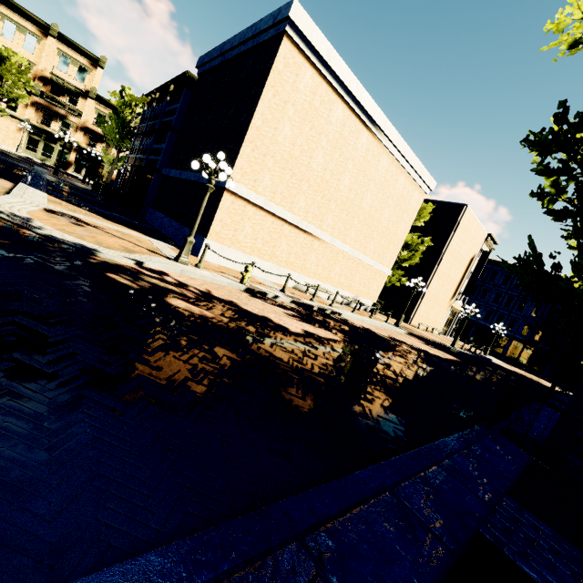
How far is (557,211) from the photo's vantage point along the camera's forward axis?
23.3 feet

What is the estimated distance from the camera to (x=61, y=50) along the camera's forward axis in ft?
116

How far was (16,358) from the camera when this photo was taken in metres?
2.58

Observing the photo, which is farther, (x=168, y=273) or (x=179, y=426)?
(x=168, y=273)

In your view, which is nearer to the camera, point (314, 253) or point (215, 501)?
point (215, 501)

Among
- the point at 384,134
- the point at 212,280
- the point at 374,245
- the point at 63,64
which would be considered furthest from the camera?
the point at 63,64

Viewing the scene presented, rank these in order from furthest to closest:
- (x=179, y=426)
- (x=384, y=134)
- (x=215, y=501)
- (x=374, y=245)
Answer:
(x=374, y=245) → (x=384, y=134) → (x=179, y=426) → (x=215, y=501)

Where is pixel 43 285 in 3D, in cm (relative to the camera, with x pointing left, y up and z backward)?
(354, 8, -416)

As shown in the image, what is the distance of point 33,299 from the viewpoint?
368 cm

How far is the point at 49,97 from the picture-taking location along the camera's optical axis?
36.0 m

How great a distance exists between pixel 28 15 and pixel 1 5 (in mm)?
2225

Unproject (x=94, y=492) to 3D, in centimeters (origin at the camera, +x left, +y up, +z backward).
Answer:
(120, -122, -178)

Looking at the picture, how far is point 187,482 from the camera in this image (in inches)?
82.5

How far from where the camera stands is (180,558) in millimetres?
1483

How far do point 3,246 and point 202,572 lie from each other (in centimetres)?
606

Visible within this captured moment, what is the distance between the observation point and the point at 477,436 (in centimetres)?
511

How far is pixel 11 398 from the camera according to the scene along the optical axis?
2.17 metres

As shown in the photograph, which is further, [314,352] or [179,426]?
[314,352]

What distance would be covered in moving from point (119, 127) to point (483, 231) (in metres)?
37.1

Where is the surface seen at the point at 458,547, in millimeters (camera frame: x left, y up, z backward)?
(-1361, -2088, -2373)

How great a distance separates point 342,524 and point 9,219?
8.54 m

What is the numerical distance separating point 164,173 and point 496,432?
65.6 feet

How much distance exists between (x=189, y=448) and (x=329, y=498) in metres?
1.19
